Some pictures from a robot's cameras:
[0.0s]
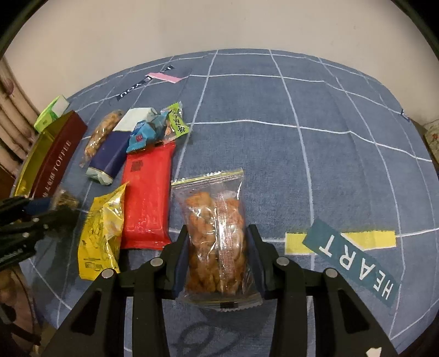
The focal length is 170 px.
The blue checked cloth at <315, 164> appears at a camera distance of 14.6 centimetres.
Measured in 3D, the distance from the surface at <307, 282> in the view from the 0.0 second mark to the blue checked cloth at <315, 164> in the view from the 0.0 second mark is 12.0 centimetres.
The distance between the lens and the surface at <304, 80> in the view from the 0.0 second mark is 21.8 centimetres.
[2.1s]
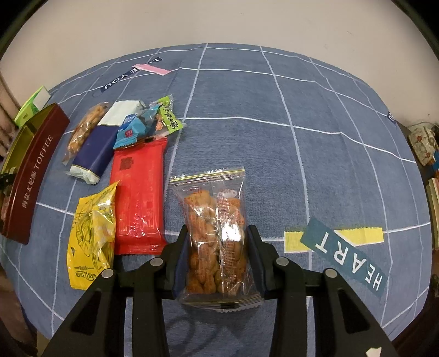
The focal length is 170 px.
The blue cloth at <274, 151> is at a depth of 16.0 centimetres.
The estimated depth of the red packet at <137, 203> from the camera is 12.4 centimetres.
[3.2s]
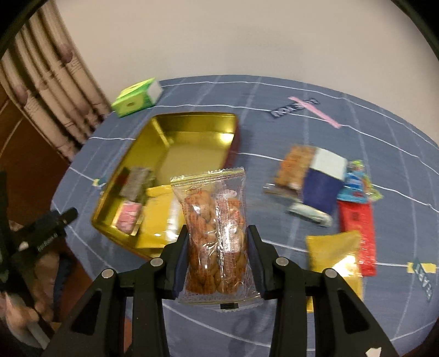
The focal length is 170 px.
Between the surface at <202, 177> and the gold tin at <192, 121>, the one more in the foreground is the surface at <202, 177>.
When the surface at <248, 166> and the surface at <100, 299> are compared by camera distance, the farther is the surface at <248, 166>.
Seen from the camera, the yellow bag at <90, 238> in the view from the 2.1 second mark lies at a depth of 9.6 centimetres.
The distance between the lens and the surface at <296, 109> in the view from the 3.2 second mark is 30.0 centimetres.
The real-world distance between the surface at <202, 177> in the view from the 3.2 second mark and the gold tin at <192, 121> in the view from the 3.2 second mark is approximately 20.6 centimetres.
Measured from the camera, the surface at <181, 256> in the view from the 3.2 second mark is 8.4 centimetres away.
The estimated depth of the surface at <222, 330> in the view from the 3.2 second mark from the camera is 14.4 centimetres.
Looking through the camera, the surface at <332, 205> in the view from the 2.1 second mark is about 13.5 centimetres away.
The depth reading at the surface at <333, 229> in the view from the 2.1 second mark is 12.5 centimetres.
